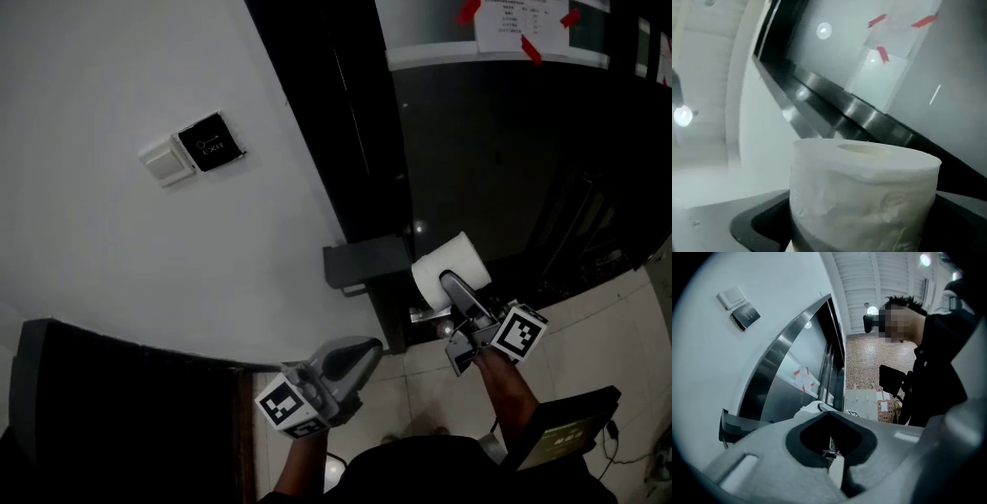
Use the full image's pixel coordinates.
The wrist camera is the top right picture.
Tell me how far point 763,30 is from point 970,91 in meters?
2.23

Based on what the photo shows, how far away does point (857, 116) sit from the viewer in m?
0.55

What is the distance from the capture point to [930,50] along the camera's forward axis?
0.32m

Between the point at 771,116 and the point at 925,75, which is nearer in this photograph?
the point at 925,75

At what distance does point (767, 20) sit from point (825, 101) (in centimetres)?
171.9

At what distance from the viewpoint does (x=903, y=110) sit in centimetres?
40.2

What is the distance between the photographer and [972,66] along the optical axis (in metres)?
0.22

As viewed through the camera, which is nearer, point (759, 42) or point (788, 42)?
point (788, 42)

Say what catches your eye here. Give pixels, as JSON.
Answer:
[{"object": "roll", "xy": [864, 213]}]

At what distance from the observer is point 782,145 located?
76.1cm

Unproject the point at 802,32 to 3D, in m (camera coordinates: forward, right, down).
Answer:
(1.044, -0.271, -0.818)

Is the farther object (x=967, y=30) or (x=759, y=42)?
(x=759, y=42)

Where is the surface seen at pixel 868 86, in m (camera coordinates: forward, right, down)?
(0.520, 0.155, -0.170)

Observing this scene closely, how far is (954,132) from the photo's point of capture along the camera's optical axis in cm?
27.2

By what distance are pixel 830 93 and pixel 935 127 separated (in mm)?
518

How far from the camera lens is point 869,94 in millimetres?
513

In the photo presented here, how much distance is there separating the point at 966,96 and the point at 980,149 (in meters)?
0.16

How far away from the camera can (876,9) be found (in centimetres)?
47.4
